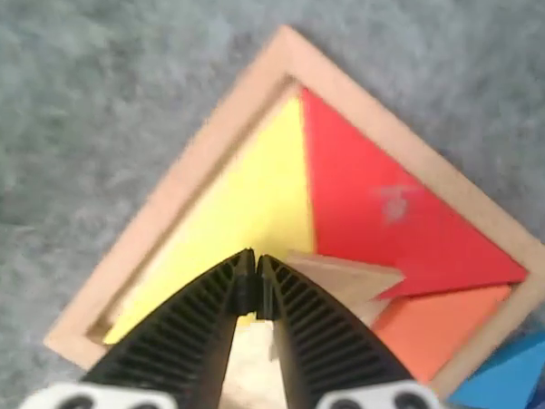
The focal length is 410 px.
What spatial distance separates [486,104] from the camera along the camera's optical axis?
5.02 inches

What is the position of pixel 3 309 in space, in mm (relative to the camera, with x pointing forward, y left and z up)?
(136, 88, -34)

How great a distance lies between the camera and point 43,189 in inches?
5.07

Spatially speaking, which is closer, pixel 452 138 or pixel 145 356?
pixel 145 356

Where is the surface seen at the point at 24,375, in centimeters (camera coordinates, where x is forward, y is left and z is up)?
(14.2, 8.4, -5.8)

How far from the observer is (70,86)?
0.403 ft

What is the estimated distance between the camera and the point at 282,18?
11.9 cm

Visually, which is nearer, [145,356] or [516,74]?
[145,356]

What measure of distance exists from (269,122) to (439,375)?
0.331 ft

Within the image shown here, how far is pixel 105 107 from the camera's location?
0.409 ft

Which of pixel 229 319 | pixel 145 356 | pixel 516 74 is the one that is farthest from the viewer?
pixel 516 74

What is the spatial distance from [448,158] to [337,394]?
3.38 inches

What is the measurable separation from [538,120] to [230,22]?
10.0 cm

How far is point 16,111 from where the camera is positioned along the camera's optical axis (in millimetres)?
124

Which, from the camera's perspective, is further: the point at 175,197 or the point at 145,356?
the point at 175,197

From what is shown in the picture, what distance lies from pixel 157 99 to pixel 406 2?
3.11 inches

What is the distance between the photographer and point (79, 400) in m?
0.07

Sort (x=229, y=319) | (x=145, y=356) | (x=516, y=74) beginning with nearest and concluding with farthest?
(x=145, y=356), (x=229, y=319), (x=516, y=74)

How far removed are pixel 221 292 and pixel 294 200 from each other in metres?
0.04

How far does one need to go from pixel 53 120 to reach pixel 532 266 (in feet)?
0.51

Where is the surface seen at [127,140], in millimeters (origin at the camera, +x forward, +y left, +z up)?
(127, 45, 20)

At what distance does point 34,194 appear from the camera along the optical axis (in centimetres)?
12.9

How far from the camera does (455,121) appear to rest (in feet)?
0.42
